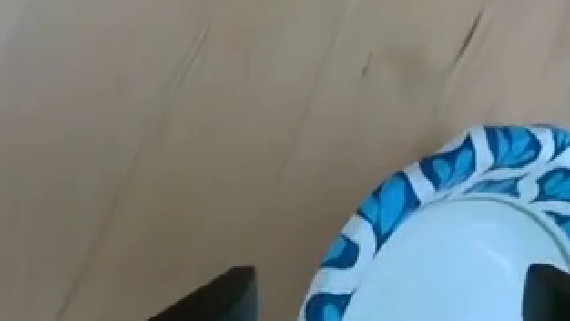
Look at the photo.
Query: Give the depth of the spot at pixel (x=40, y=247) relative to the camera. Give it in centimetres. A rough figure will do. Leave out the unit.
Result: 18
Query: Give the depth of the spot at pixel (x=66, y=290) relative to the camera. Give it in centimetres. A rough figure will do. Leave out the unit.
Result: 18
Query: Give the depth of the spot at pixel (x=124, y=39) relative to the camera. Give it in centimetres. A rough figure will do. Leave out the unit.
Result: 19
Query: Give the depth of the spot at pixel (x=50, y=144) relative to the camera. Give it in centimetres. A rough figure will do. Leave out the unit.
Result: 18
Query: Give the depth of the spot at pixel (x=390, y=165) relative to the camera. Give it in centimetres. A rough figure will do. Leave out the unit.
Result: 23
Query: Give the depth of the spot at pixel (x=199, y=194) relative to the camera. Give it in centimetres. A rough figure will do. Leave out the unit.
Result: 20
